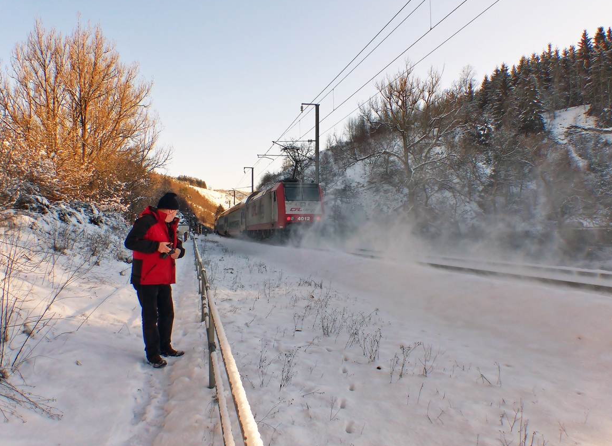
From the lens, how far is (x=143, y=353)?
3915 millimetres

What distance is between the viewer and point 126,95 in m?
15.0

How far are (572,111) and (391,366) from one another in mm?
57803

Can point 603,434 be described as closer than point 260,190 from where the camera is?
Yes

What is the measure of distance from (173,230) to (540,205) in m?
23.6

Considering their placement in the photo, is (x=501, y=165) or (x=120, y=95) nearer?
(x=120, y=95)

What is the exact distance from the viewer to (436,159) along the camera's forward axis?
19535 mm

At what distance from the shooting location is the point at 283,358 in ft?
13.7

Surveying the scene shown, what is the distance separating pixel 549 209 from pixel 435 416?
20.5 meters

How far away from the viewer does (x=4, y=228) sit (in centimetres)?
607

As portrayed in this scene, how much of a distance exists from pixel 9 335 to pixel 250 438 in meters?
3.24

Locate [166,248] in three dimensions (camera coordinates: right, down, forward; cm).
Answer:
(-145, 27, 343)

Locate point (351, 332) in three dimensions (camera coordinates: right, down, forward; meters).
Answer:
(0.72, 1.73, 5.22)

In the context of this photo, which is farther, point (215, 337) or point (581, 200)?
point (581, 200)

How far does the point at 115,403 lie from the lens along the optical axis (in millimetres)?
2788

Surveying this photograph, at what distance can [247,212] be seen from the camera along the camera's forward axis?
23.1 m

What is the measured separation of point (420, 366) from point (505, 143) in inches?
948

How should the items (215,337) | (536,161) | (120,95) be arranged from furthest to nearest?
(536,161) > (120,95) > (215,337)

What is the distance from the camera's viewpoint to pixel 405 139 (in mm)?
21337

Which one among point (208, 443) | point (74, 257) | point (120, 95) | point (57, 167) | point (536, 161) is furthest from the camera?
point (536, 161)

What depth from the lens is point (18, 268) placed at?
4.65m

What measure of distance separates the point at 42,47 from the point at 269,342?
1456 cm

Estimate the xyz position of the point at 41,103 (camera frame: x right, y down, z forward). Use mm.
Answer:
(-9376, -4239, 11807)
